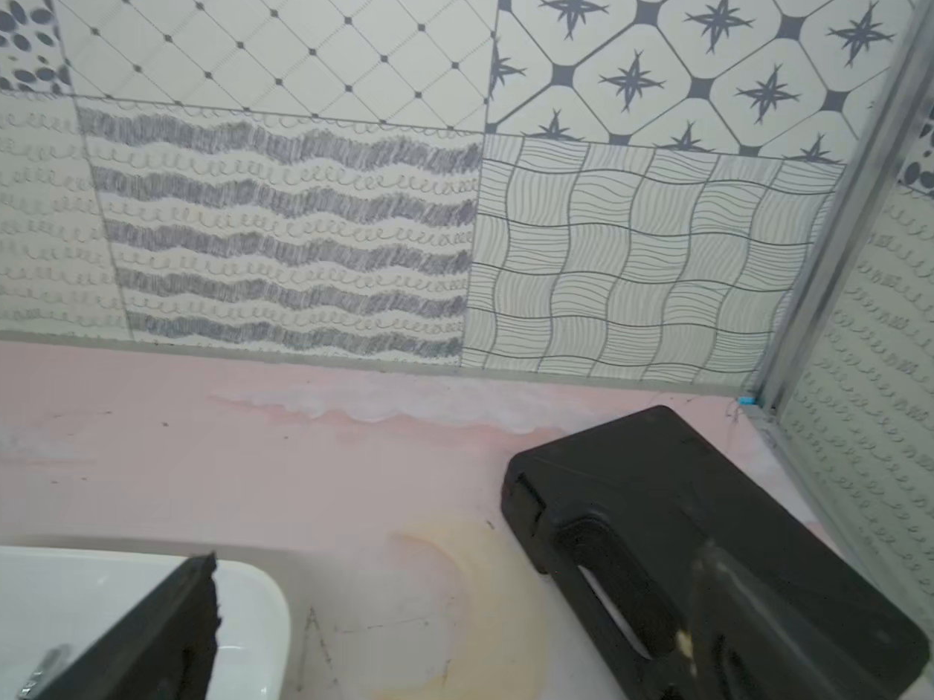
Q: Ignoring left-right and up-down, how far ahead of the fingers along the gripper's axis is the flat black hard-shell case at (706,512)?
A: 8.5 inches
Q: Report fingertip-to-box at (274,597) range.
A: 10.5 inches
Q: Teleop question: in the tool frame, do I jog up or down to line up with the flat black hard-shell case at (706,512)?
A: down
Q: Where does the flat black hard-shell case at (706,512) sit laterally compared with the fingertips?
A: right by 7.9 inches
